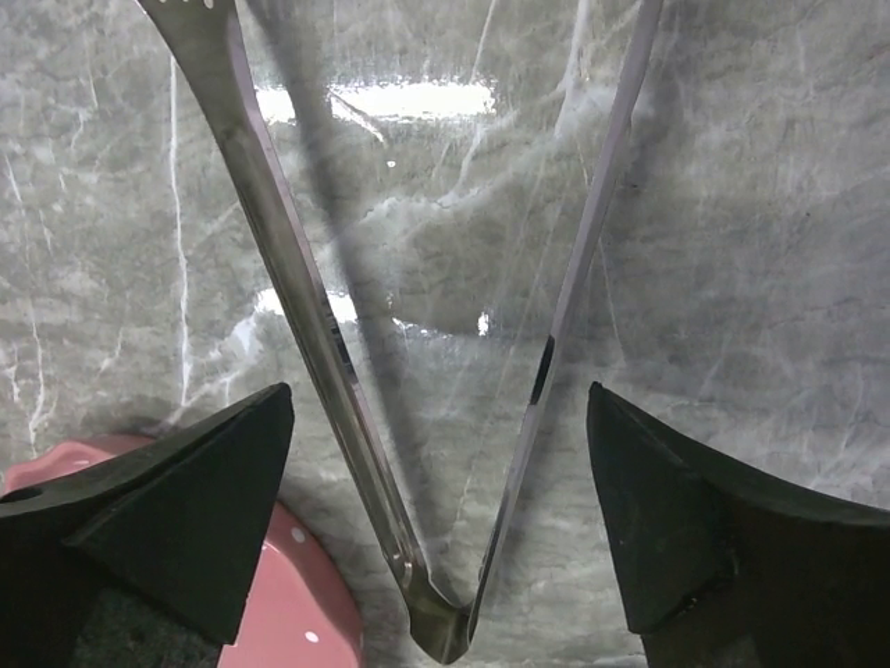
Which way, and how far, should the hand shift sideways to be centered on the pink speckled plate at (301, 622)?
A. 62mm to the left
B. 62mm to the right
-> A. 62mm to the left
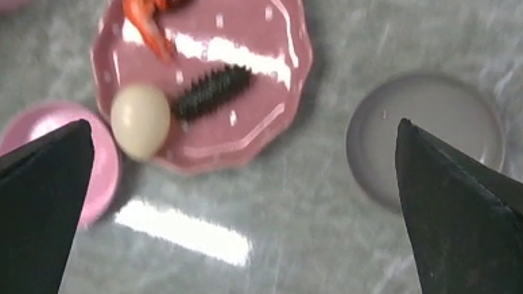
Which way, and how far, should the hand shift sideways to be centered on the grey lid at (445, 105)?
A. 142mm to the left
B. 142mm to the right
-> B. 142mm to the right
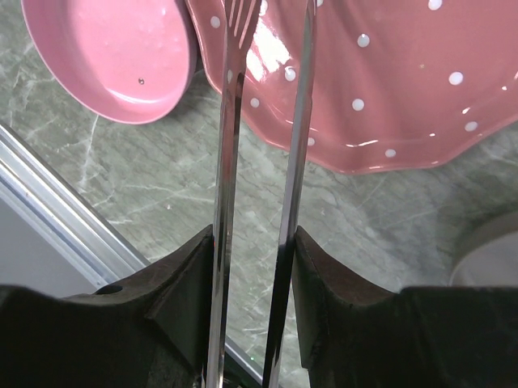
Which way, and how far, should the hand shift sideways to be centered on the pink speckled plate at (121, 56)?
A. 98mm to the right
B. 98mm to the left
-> B. 98mm to the left
